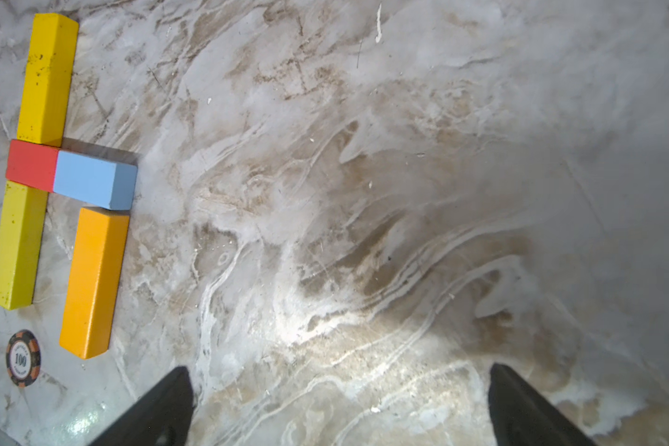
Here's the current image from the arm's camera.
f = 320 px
left/right + up/down from the gripper axis to the red block near (31,159)
Use mm. Reply in plain English. -> Move 229 millimetres left and 12 millimetres up.
I want to know how far the red block near (31,159) is from the camera. Use mm. Reply in plain English. -> Maybe 231 millimetres.
How far sideways must you move the gripper to be aligned with the yellow block near (100,238)? Use mm. Reply in plain English. -> It's 158 millimetres left.
Robot, how far forward along the gripper's pointing direction is the yellow block near (100,238) from your fingertips? Use mm. Reply in plain English. -> Roughly 109 millimetres.
